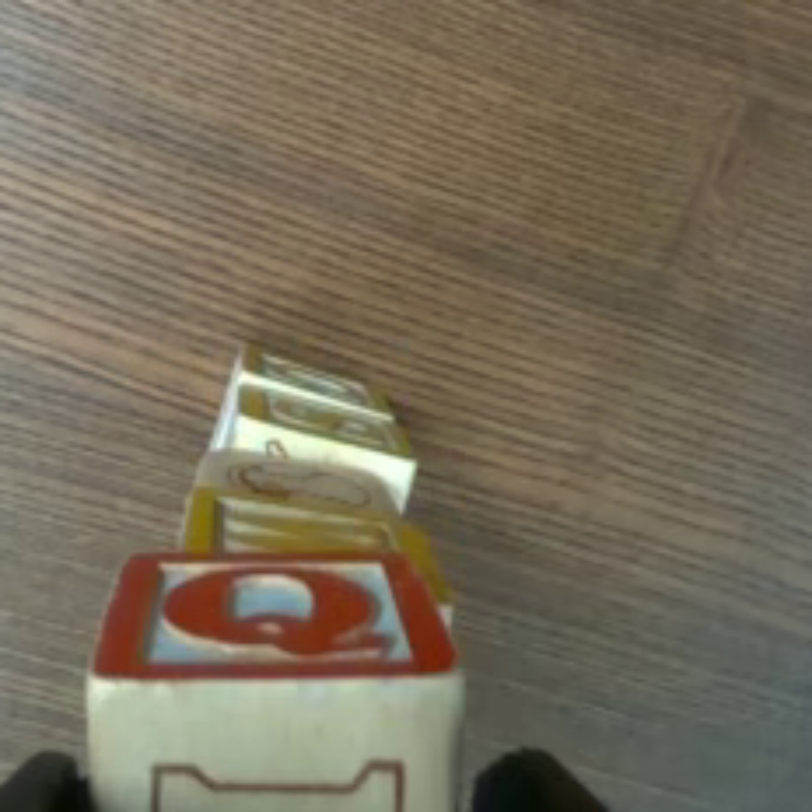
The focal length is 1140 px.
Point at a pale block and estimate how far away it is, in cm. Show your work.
Position in the image: (285, 425)
Endpoints: (237, 410), (416, 472)
Size in the image = sqrt((416 - 237)^2 + (472 - 410)^2) = 189 px
Actual size: about 3.0 cm
Distance = focal length * actual size / size in the image = 1140 * 3.0 / 189 = 18.1 cm
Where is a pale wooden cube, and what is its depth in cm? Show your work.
Position in the image: (278, 666)
Endpoints: (92, 785), (456, 785)
Size in the image = 456 - 92 = 364 px
Actual size: about 2.9 cm
Distance = focal length * actual size / size in the image = 1140 * 2.9 / 364 = 9.1 cm
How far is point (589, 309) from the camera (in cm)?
23.6
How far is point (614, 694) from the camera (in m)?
0.255
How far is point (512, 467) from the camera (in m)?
0.242
